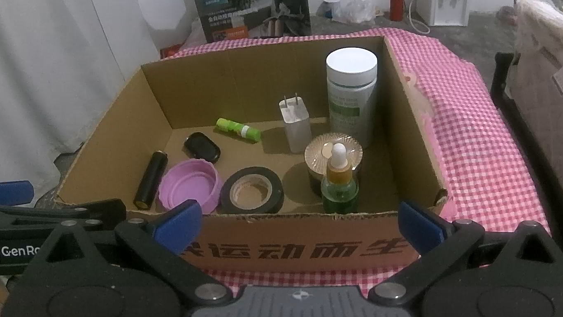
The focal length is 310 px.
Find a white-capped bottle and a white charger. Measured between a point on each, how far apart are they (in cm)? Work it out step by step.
White-capped bottle: pixel (351, 95), depth ~ 29.7 cm
White charger: pixel (294, 120), depth ~ 33.0 cm
Difference across the image ~ 6.1 cm
Depth difference = 33.0 - 29.7 = 3.3 cm
Total distance = sqrt(difference across the image**2 + depth difference**2) = sqrt(6.1**2 + 3.3**2) = 6.9 cm
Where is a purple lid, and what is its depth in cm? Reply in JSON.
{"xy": [189, 189], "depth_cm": 32.9}
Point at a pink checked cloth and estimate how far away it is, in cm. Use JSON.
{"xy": [480, 136], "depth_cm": 32.7}
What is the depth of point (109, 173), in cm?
27.7
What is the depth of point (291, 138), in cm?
34.6
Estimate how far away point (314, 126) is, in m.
0.388
